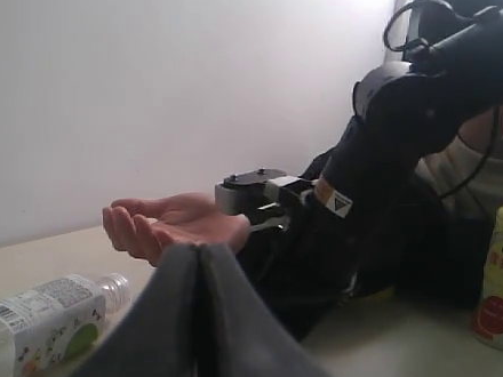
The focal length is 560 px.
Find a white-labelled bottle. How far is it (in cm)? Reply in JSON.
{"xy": [44, 327], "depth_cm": 50.0}
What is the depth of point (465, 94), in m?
0.397
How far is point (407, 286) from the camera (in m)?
0.785
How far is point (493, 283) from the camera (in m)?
0.646
